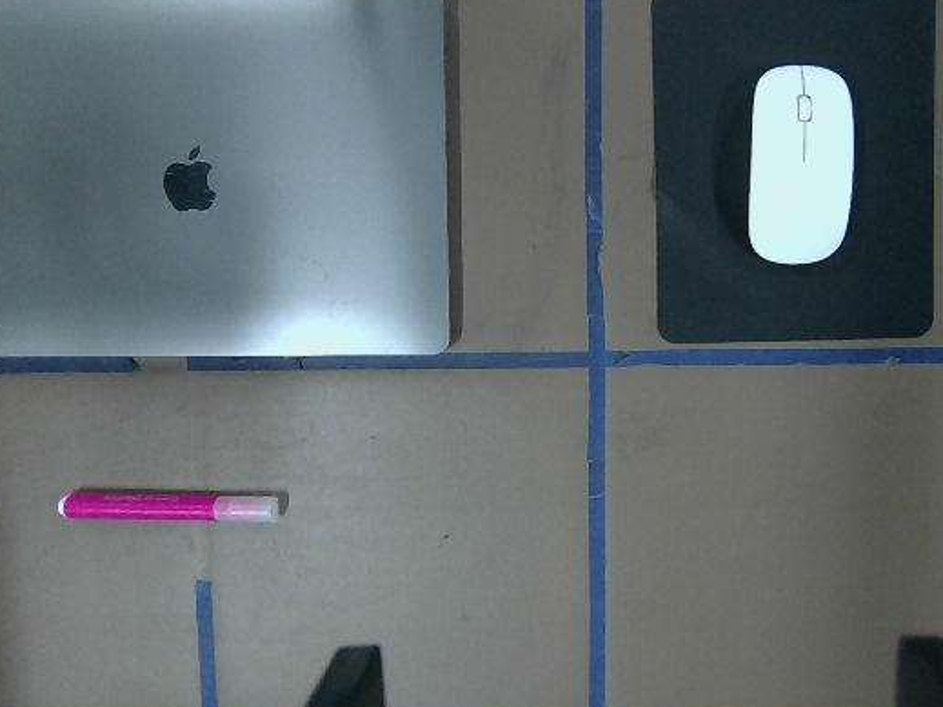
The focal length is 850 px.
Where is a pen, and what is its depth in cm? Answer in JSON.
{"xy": [169, 507], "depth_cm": 51.5}
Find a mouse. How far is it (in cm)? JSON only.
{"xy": [804, 162], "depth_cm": 48.0}
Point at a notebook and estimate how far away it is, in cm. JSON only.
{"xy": [315, 173], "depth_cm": 50.0}
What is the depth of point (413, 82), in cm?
49.5
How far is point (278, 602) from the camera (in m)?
0.531
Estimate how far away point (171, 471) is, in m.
0.525
